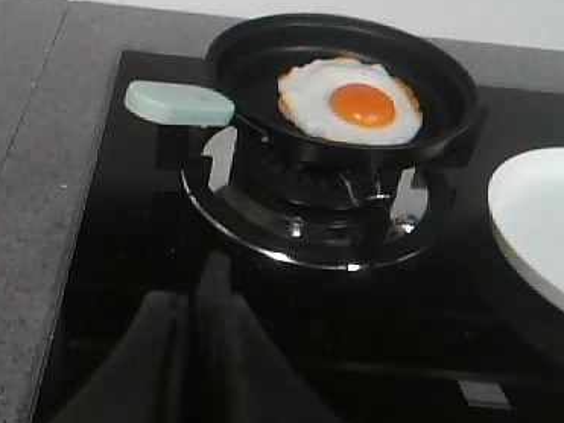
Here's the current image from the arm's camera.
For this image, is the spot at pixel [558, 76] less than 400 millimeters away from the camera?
No.

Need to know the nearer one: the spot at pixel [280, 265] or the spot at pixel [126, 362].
spot at pixel [126, 362]

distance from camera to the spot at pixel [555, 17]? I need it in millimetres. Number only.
740

